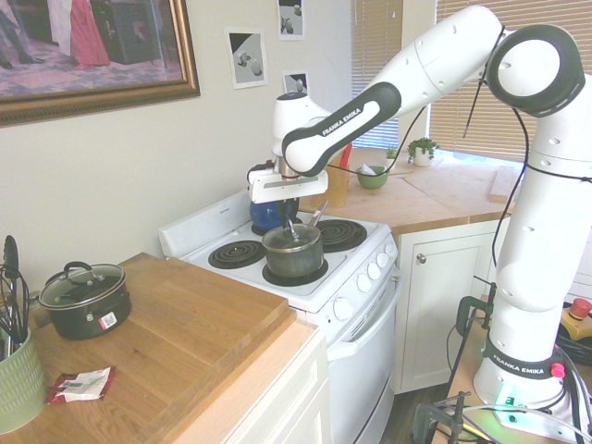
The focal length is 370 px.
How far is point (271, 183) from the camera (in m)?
0.886
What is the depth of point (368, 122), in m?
0.639
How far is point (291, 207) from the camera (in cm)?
95.2
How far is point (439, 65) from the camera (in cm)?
57.9
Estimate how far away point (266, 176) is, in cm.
86.8
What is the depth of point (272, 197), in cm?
90.6
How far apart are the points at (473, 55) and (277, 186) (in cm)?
48.7
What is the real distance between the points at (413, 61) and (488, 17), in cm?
11.6
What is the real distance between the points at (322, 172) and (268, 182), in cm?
13.5
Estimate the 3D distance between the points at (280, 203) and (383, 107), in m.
0.391
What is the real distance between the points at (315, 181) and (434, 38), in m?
0.427
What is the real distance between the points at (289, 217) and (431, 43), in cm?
53.2
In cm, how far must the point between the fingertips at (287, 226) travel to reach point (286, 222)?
2.4
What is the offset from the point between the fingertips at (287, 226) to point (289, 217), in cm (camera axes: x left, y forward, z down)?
-0.5, -2.0, -2.2
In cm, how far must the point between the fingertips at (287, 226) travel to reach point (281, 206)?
7.6
